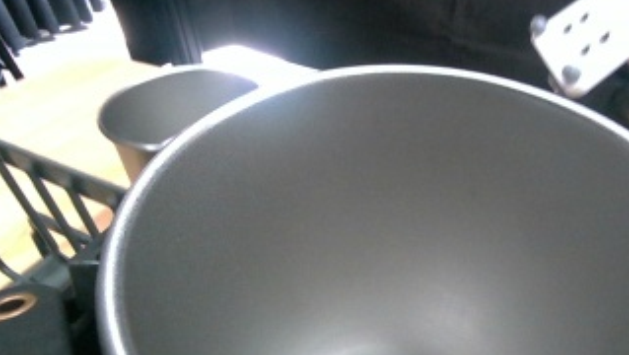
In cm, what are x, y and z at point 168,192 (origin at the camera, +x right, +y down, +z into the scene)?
(-2.0, 0.2, 6.3)

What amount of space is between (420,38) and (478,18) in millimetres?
153

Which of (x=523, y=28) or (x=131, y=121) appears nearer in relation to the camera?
(x=131, y=121)

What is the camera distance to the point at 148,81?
9.16 inches

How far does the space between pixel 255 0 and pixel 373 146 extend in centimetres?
136.7

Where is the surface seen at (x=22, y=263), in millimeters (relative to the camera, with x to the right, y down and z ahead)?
(-163, 48, 254)

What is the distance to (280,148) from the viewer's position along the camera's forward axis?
8.0 centimetres

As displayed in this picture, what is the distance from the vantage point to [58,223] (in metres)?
0.19

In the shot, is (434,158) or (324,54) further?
(324,54)

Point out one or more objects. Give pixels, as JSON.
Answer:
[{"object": "cup", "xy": [426, 243]}]

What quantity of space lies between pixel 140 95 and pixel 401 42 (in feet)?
3.24

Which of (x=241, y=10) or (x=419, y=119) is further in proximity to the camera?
(x=241, y=10)

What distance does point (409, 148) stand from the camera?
0.290 feet

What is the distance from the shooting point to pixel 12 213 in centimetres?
28.6

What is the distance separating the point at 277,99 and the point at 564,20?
0.16 meters

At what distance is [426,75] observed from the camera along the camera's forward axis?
0.08 meters

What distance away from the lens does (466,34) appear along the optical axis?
3.282 ft

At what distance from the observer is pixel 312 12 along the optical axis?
4.048 ft
